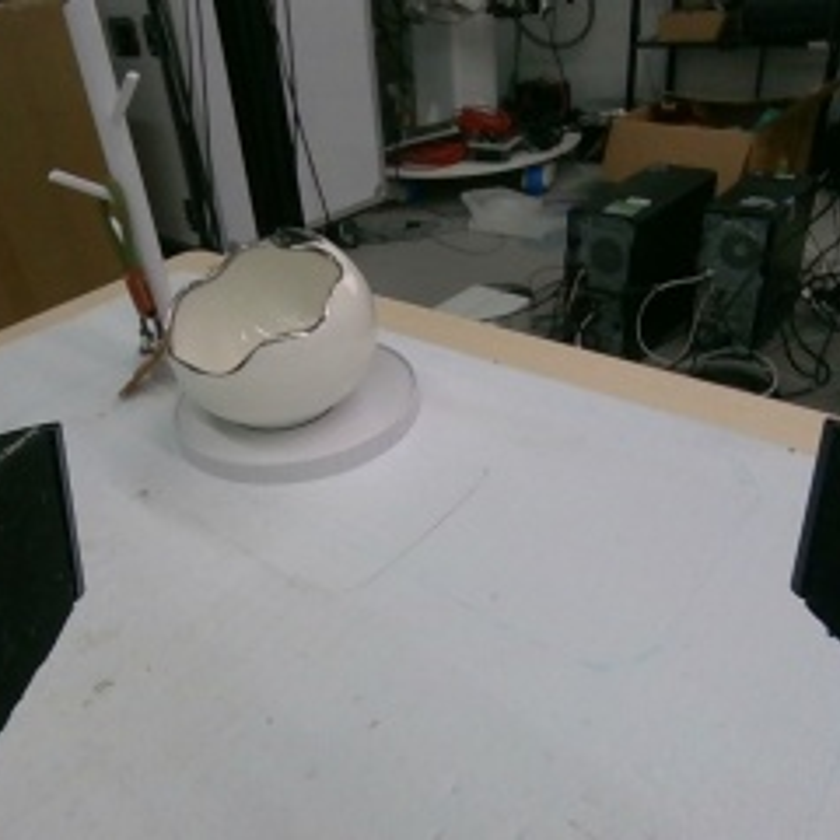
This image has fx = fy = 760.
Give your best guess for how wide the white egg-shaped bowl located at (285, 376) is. 4.9 inches
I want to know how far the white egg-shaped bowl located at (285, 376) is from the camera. 17.1 inches
